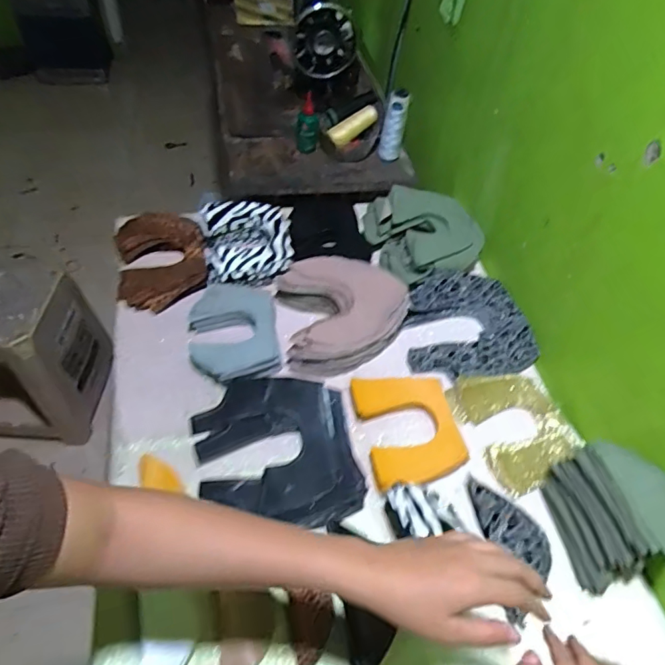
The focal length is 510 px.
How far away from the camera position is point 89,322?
1.391m

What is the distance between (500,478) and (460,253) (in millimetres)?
357

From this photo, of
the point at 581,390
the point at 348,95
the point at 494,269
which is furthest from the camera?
the point at 348,95

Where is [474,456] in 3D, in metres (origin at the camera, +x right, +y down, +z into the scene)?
(0.184, 0.161, 0.656)

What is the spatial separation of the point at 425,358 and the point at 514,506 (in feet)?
0.747

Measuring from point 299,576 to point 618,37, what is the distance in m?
0.629

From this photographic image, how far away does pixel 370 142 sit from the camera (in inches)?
40.59

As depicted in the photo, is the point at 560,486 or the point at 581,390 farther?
the point at 581,390

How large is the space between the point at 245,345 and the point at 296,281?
0.137 m

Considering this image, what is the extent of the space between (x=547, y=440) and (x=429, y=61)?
0.801 meters

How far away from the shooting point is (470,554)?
38.5 centimetres

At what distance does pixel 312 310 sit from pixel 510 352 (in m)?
0.300

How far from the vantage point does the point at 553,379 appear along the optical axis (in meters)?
0.722

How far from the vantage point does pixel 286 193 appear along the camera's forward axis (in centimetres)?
100.5

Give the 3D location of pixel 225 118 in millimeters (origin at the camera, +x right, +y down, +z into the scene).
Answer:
(-237, -471, 1116)

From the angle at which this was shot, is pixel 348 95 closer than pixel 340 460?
No

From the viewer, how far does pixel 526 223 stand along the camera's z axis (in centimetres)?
75.1

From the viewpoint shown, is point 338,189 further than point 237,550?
Yes

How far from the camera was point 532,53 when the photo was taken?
727 millimetres

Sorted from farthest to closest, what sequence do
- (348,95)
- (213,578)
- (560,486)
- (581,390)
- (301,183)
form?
(348,95) → (301,183) → (581,390) → (560,486) → (213,578)

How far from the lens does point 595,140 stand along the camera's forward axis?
0.596 metres

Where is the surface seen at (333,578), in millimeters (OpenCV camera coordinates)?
(1, 176, 362)

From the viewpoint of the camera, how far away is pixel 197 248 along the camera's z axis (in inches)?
32.12
